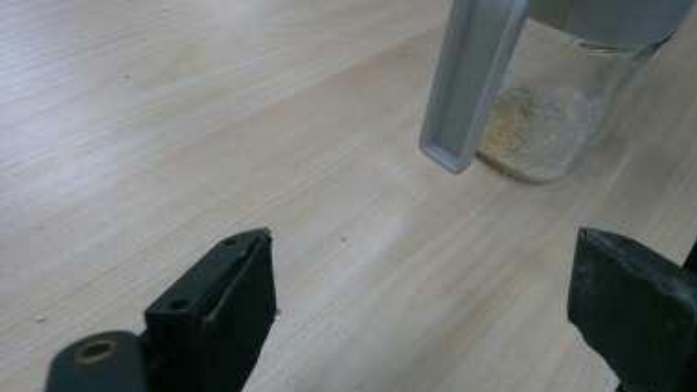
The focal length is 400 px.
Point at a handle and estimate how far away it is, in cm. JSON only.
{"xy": [486, 21], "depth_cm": 11.7}
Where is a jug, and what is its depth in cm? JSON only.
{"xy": [578, 45], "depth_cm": 13.2}
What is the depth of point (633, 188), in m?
0.190
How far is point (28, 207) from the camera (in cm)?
15.1
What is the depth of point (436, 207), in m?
0.171
